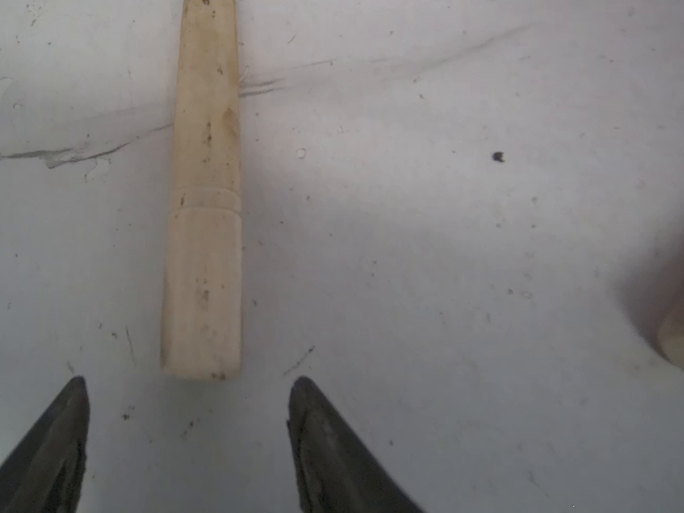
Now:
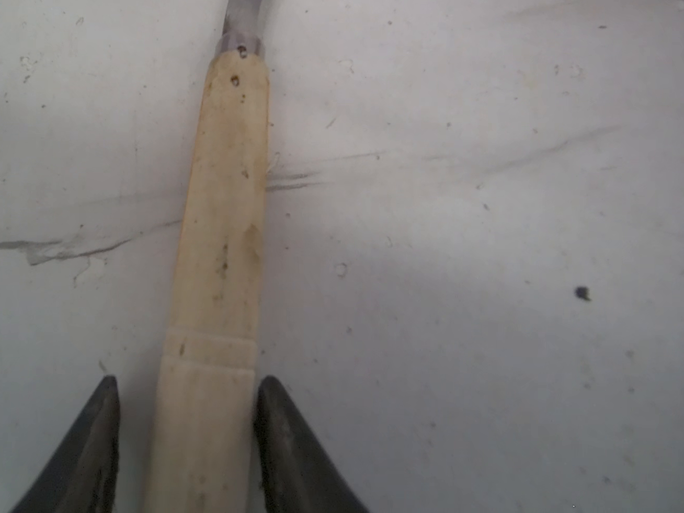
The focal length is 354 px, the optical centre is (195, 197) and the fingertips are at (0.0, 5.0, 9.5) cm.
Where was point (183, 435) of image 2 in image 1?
[188, 256]
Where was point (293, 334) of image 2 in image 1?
[263, 205]
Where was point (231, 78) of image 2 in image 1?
out of view
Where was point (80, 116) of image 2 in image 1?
[81, 49]
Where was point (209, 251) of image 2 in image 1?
[196, 129]
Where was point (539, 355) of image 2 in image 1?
[462, 205]
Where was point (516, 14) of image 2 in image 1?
out of view
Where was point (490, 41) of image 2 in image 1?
out of view
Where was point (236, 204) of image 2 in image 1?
[215, 93]
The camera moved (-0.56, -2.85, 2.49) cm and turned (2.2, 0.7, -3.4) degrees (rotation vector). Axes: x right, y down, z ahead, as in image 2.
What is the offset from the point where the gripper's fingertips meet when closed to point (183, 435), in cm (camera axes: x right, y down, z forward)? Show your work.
Match in image 1: (188, 256)
Lens distortion: small
Without the rotation = (188, 256) rotated by (-2.2, -0.7, 3.4) degrees = (180, 269)
Shift in y = 269 - 435 = -166 px
Pixels from centre = 269 - 197 = 72 px
Depth = (focal length * move down - pixels from centre * move ahead) / shift = (354 * (-2.85) - 72 * 2.49) / (-166) = (-1008.9 - 179.28) / (-166) = -1188.18 / (-166) = 7.2 cm
Right of the camera: about -0.3 cm
Down from the camera: about 4.5 cm
Offset = (right, down, depth) - fingertips = (-0.3, 4.5, 7.2) - (0.0, 5.0, 9.5) = (-0.3, -0.5, -2.3) cm
Would closing now pinch that exact spot? maybe
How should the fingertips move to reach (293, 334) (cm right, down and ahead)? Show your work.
Match in image 1: (263, 205)
Lens distortion: small
Without the rotation = (263, 205) rotated by (-2.2, -0.7, 3.4) degrees = (258, 222)
Shift in y = 222 - 334 = -112 px
Pixels from centre = 222 - 197 = 25 px
Depth = (focal length * move down - pixels from centre * move ahead) / shift = (354 * (-2.85) - 25 * 2.49) / (-112) = (-1008.9 - 62.25) / (-112) = -1071.15 / (-112) = 9.6 cm
Right of the camera: about 2.6 cm
Down from the camera: about 3.5 cm
Offset = (right, down, depth) - fingertips = (2.6, 3.5, 9.6) - (0.0, 5.0, 9.5) = (2.6, -1.5, 0.1) cm
Would closing now pinch that exact spot? maybe
